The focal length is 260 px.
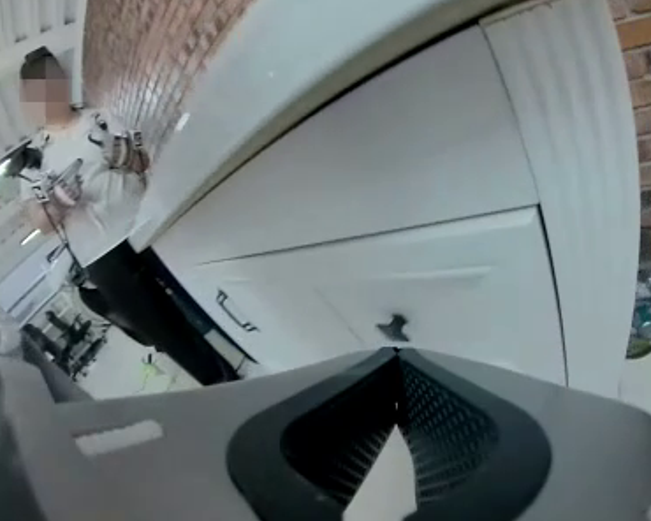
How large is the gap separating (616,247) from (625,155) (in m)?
0.06

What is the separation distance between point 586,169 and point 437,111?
0.08 meters

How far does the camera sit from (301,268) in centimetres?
30.0

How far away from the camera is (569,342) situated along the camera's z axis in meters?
0.16

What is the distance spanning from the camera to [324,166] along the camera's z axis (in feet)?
0.57

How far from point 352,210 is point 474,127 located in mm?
105

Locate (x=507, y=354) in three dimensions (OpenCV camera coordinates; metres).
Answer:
(0.170, 0.099, 0.215)

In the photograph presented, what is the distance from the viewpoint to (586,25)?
0.04 meters

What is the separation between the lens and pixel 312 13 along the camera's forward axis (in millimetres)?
75

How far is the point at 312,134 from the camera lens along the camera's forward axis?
16.1cm

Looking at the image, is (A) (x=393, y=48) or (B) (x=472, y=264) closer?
(A) (x=393, y=48)

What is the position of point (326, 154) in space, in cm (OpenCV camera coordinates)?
(-0.2, -6.8, 16.6)

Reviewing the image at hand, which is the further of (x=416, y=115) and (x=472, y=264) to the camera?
(x=472, y=264)

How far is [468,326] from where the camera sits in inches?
8.50

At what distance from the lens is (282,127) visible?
156mm

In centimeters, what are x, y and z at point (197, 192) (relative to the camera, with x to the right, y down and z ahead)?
(-12.9, -6.3, 26.2)

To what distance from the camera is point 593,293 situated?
0.12 m

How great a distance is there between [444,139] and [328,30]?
0.249 feet

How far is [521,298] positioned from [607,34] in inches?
6.77

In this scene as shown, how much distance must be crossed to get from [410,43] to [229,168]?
169 millimetres

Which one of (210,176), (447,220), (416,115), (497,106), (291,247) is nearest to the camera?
(497,106)

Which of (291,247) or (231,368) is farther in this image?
(231,368)

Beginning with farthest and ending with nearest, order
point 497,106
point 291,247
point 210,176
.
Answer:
1. point 291,247
2. point 210,176
3. point 497,106
